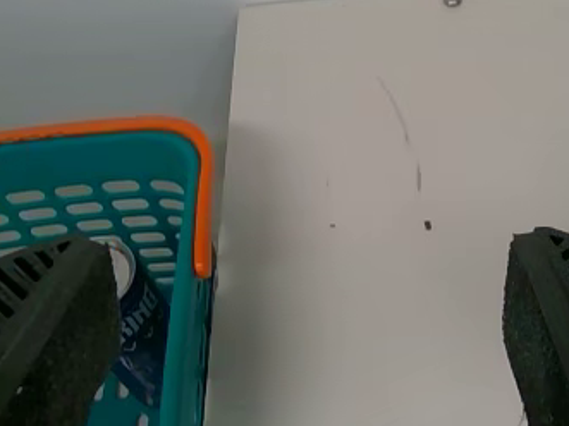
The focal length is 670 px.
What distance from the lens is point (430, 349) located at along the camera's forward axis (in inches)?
14.10

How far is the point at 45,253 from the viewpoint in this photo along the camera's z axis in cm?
11.5

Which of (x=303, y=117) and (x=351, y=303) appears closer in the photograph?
(x=351, y=303)

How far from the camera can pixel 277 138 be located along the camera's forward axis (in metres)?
0.46

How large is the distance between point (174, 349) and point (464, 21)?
0.33m

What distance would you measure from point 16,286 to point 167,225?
0.39 meters

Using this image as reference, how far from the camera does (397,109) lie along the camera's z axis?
0.46 meters

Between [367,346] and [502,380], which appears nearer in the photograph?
[502,380]

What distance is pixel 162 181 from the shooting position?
456mm

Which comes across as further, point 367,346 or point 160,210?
point 160,210

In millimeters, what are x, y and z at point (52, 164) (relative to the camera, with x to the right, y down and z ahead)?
(-151, -32, 455)

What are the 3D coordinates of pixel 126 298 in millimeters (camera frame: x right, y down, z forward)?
(-90, 49, 400)

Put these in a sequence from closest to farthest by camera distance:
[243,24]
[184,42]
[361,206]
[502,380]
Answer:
[502,380] → [361,206] → [243,24] → [184,42]

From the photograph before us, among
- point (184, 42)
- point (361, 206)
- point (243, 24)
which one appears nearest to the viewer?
point (361, 206)

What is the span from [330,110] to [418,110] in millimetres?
61

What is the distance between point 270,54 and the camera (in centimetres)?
50.6

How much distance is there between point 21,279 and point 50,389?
0.02m

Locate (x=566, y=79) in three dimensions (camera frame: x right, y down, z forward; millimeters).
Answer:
(195, -92, 444)

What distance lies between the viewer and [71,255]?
0.373ft

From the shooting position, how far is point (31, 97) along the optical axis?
0.63m

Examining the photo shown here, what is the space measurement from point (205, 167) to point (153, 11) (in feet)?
0.77

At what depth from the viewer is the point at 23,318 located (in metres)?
0.10

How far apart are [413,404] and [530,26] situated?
29.6 cm
